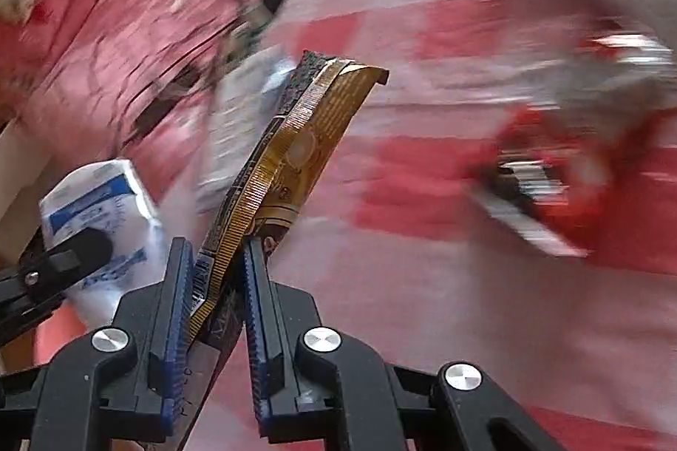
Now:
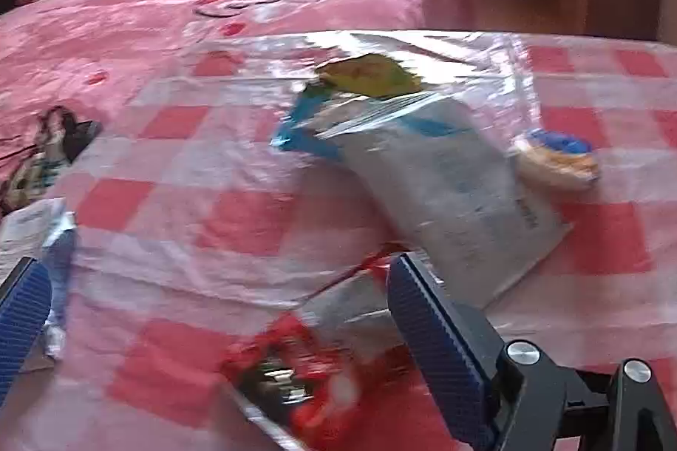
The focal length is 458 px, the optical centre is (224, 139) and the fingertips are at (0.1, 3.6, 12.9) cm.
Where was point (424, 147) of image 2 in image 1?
out of view
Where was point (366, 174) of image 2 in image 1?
out of view
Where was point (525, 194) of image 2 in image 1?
out of view
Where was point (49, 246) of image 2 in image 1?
[273, 90]
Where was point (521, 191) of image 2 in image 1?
out of view
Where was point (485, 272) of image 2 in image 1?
out of view
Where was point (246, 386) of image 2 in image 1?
[492, 183]
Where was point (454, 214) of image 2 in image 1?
out of view
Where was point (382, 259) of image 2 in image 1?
[602, 36]
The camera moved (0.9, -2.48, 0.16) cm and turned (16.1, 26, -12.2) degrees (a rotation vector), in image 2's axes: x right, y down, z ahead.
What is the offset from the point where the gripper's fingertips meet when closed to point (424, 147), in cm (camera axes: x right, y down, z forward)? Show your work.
In image 1: out of view, so can't triangulate
Depth by eye ≈ 24.0 cm
Right of the camera ≈ 11.3 cm
Down from the camera ≈ 0.5 cm
From the fingertips = (right, down, depth) - fingertips = (11.3, 0.5, 24.0) - (0.1, 3.6, 12.9) = (11.2, -3.1, 11.1) cm
If I closed now, would that point be between the fingertips? no
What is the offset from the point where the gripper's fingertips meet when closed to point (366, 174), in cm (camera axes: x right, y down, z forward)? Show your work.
In image 1: out of view, so can't triangulate
Depth by eye ≈ 24.6 cm
Right of the camera ≈ 7.9 cm
Down from the camera ≈ 2.0 cm
From the fingertips = (right, down, depth) - fingertips = (7.9, 2.0, 24.6) - (0.1, 3.6, 12.9) = (7.8, -1.6, 11.7) cm
If I closed now, would that point be between the fingertips? no
